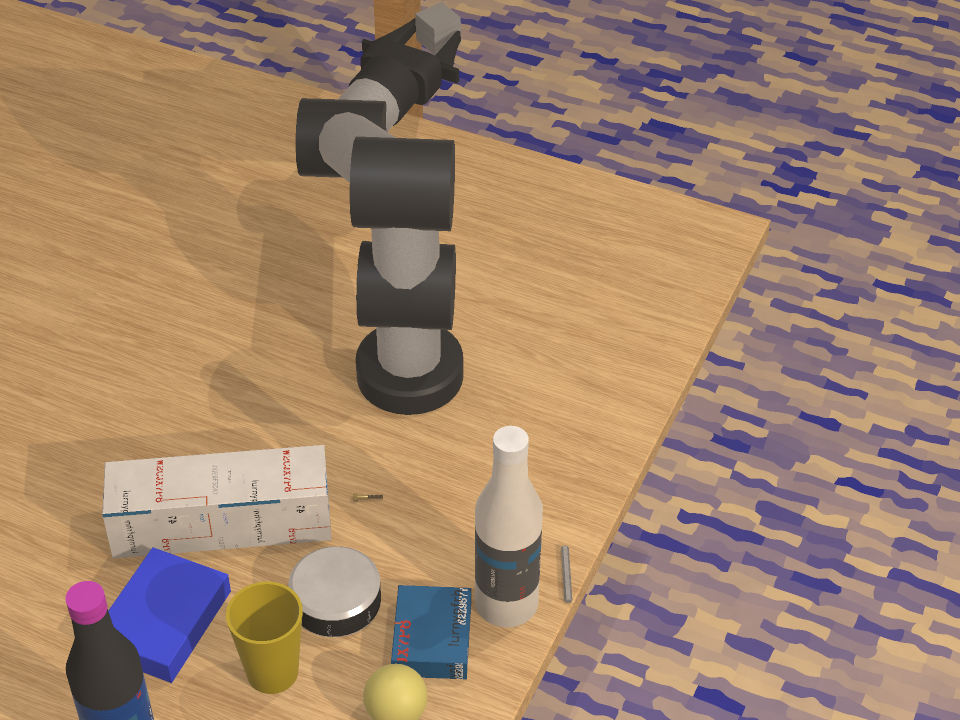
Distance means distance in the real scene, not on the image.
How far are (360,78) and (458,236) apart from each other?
21.0 cm

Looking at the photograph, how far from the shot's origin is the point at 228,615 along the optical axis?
5.044 feet

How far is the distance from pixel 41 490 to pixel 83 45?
2.447 feet

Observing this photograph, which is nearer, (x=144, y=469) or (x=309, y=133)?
(x=144, y=469)

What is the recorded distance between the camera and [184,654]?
1605 millimetres

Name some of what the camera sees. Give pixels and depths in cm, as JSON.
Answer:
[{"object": "bottle", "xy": [508, 535], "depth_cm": 154.3}, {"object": "box", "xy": [216, 501], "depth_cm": 165.6}]

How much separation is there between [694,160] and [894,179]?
14.50 inches

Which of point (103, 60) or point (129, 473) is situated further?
point (103, 60)

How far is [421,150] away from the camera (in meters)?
1.639

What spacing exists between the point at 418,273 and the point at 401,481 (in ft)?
0.697

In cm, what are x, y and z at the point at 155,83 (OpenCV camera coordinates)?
(-40.7, -34.7, 221.4)

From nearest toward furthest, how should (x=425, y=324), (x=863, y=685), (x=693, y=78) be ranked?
(x=425, y=324) → (x=863, y=685) → (x=693, y=78)

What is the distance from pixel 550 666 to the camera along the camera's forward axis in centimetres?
250.7

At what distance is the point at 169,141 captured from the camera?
2135 millimetres

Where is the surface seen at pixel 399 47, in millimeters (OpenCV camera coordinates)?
(-92, -359, 2025)

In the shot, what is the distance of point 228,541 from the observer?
5.562 ft

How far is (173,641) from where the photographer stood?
159.5 centimetres

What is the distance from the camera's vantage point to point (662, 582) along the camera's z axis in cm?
261.1
